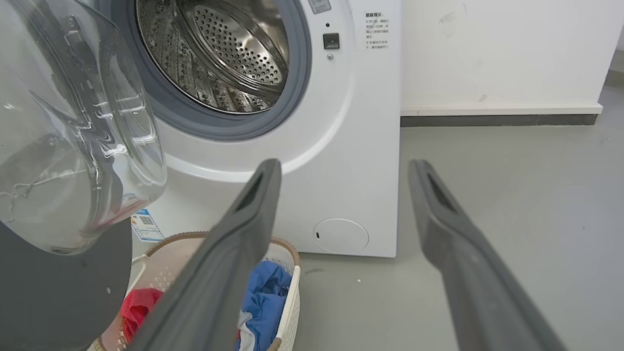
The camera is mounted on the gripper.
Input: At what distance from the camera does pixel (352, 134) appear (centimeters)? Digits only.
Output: 51.1
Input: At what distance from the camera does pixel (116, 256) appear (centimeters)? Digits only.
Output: 34.1
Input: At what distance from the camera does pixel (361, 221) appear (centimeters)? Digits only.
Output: 63.7
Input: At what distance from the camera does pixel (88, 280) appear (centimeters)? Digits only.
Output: 29.6
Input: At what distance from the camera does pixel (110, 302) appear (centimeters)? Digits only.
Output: 31.6
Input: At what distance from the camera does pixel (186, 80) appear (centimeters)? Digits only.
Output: 69.1
